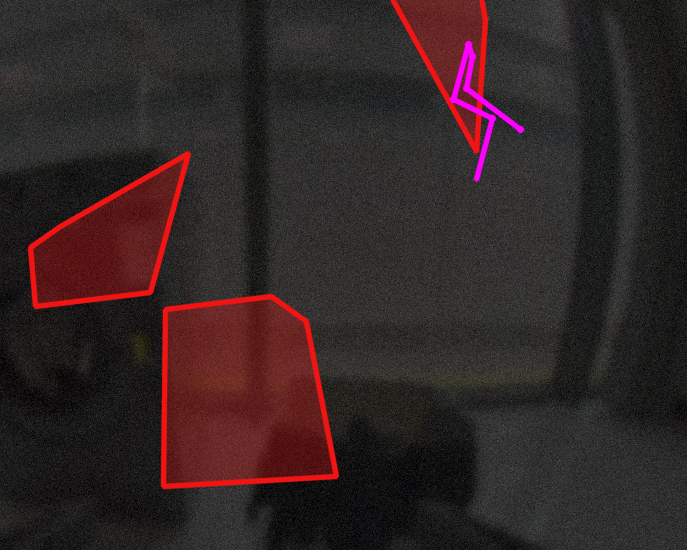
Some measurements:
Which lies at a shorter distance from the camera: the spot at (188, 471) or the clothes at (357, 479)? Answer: clothes at (357, 479)
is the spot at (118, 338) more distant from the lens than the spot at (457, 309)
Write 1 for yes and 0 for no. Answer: 0
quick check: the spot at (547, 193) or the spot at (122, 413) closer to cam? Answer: spot at (122, 413)
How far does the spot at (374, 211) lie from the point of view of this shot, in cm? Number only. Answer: 127.8
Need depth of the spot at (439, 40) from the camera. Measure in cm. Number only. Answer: 124.1
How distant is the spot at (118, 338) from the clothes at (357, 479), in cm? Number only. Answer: 50.5
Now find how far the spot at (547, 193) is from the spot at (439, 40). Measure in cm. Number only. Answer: 75.3
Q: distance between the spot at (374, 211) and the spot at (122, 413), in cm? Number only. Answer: 104.3
